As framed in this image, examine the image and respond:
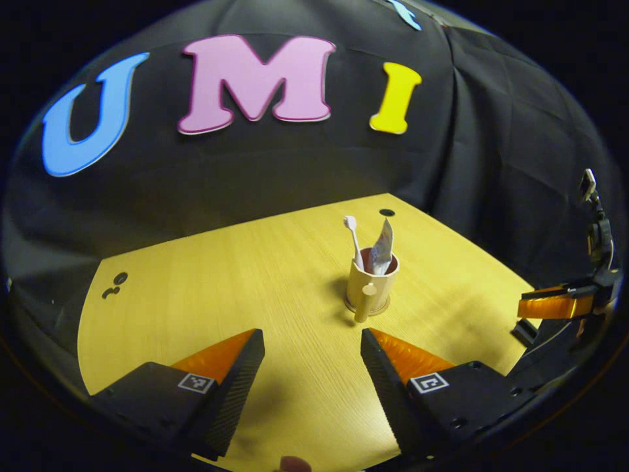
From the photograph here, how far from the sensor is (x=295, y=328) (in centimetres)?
30.7

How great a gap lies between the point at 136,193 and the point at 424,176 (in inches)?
39.50

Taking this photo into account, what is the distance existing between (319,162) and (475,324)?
1.943ft

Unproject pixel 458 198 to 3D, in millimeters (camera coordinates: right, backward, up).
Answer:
(648, -769, 193)

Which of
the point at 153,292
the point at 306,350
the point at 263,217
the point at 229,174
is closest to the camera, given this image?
the point at 306,350

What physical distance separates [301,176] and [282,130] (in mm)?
163

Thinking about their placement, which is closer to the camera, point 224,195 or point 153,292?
point 153,292

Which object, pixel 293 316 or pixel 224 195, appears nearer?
pixel 293 316

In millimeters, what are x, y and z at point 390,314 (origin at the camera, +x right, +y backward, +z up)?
(136, -331, -157)

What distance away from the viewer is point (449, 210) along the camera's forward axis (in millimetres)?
808

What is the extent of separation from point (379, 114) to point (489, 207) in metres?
0.675

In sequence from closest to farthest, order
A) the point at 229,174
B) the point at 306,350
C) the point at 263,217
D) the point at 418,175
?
the point at 306,350 → the point at 229,174 → the point at 263,217 → the point at 418,175

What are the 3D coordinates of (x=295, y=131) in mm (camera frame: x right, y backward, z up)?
(-48, -464, 297)

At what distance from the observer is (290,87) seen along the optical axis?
370mm

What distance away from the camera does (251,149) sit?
17.78 inches

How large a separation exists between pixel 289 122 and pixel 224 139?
16.3 cm

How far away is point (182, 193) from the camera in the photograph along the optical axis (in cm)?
44.4

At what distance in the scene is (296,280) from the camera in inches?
15.99

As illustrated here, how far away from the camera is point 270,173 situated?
52.4cm

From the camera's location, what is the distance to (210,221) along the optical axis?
54.0 centimetres

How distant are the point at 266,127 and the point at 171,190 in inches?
11.50

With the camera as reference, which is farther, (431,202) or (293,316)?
(431,202)

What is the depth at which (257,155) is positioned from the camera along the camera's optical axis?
1.547 feet
